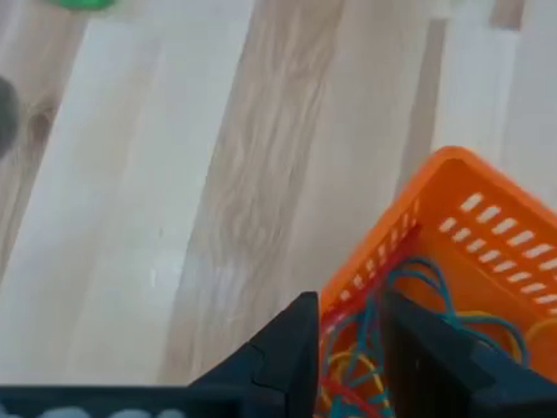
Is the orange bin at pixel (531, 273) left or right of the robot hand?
Right

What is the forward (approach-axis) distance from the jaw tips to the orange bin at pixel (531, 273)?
49 mm

